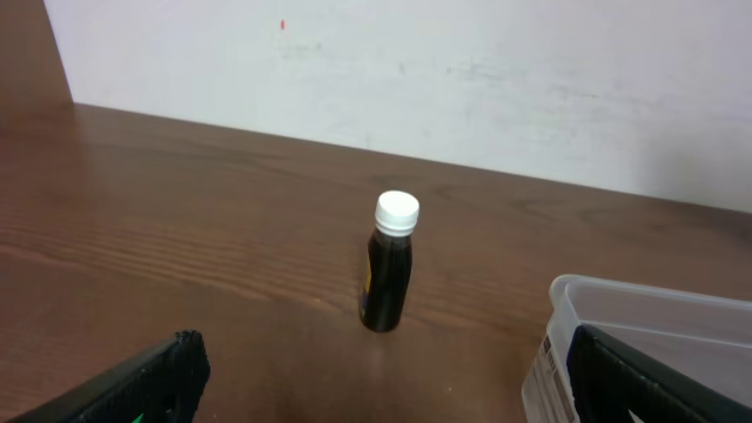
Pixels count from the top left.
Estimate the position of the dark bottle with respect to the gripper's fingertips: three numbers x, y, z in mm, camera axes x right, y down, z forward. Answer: [9, -8, 175]
